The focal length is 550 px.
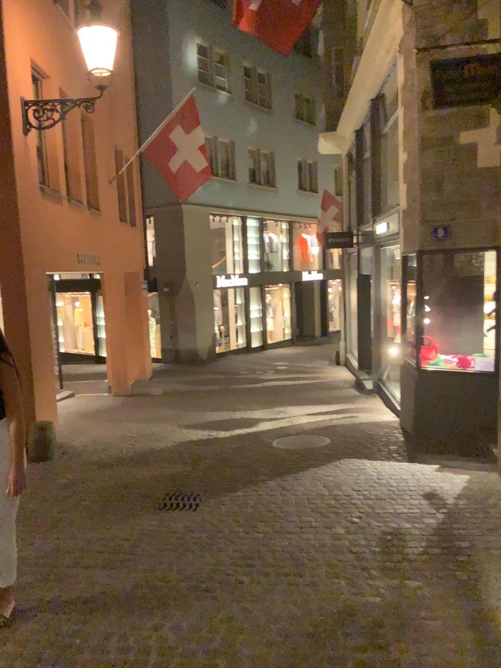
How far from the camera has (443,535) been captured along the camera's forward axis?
12.5 feet

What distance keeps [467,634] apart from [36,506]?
3.41 meters

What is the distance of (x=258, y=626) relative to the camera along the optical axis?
9.14 feet

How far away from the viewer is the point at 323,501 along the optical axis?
4.56 meters

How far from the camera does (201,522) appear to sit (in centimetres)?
422

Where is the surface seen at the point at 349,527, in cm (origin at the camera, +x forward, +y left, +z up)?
(401, -72, -145)

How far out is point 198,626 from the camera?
2809 millimetres

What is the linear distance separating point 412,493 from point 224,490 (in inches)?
63.5

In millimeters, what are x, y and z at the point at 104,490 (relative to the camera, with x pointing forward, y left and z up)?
(4973, 1300, -1469)

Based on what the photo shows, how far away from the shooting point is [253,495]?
4762 millimetres

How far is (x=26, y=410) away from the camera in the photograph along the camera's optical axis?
2932 millimetres

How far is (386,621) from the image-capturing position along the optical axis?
2795 millimetres

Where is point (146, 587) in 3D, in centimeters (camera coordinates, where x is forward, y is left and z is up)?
(323, 60, -152)

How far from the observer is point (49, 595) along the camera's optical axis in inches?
125
